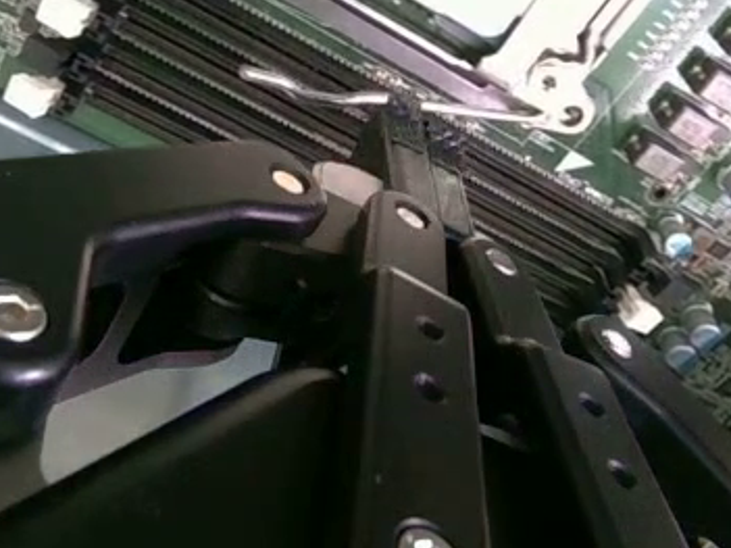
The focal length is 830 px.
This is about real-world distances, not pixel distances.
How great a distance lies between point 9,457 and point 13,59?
0.134 m

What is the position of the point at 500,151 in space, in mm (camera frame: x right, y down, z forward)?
(32, -29, 193)

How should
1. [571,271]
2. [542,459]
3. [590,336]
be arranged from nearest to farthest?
[542,459] → [590,336] → [571,271]

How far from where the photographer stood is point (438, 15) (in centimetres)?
16.7

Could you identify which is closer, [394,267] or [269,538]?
[269,538]

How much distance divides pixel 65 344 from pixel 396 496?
0.031 m

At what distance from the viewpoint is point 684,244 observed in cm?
20.0

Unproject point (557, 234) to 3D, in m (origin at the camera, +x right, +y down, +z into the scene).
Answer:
(0.047, -0.010, 0.205)

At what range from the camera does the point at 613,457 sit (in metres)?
0.088

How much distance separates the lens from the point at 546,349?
10.3 centimetres

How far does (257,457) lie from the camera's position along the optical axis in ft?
0.246

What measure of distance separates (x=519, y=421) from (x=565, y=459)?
0.036 feet

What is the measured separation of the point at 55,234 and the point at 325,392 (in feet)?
0.104

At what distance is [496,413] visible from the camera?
10.1 cm

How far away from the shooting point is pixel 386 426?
0.076 metres

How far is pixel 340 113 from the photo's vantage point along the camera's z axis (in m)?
0.184

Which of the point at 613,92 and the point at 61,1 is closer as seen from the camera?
the point at 61,1

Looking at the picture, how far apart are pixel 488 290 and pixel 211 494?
57mm

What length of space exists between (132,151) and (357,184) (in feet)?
0.136

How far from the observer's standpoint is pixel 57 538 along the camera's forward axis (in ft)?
0.196

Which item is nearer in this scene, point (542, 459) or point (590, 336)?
point (542, 459)

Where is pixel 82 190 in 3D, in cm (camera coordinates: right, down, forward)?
(-3.1, -0.9, 8.9)

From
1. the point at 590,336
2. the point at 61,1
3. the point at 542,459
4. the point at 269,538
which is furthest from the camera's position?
the point at 61,1
